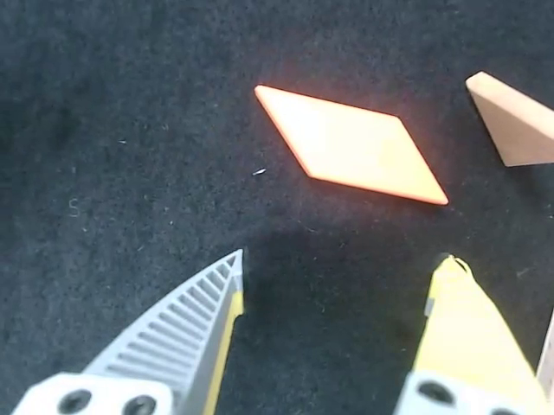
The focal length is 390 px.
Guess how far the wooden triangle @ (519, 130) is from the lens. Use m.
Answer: 0.126 metres
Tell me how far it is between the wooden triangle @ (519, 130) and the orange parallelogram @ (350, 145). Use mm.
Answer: 53 millimetres
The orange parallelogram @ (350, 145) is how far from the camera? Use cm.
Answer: 13.4 centimetres
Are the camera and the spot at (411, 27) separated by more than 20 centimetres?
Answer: No
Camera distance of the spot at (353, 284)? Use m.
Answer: 0.140 metres
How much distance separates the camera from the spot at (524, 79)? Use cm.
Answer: 14.1 centimetres
